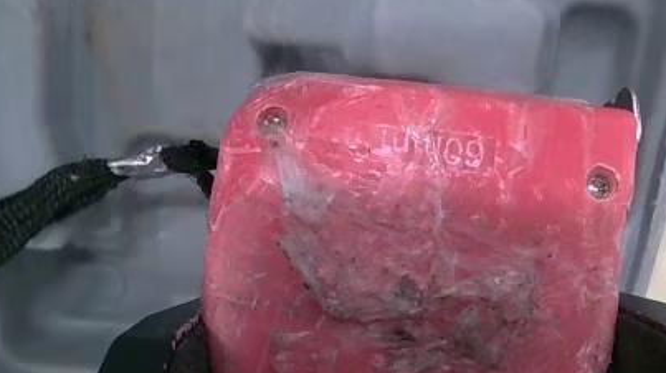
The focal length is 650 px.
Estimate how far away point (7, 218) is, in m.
0.10
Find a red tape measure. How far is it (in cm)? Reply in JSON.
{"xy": [409, 309], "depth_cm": 8.4}
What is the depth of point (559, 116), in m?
0.09
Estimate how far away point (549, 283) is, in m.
0.08
